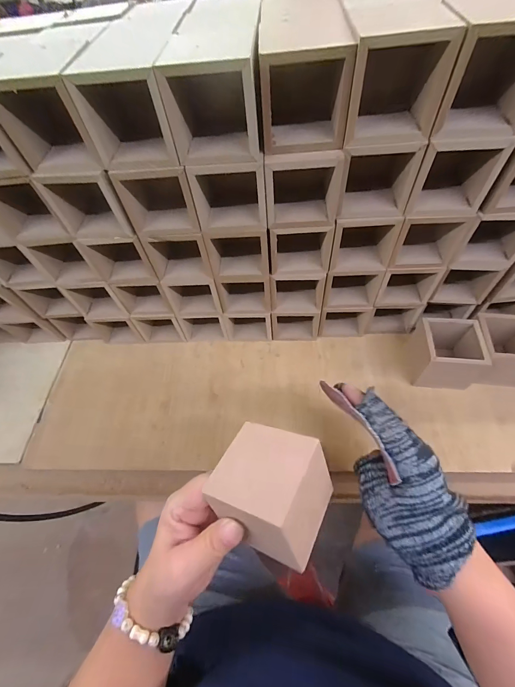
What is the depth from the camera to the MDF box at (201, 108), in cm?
23.0
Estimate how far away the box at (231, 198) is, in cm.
27.9
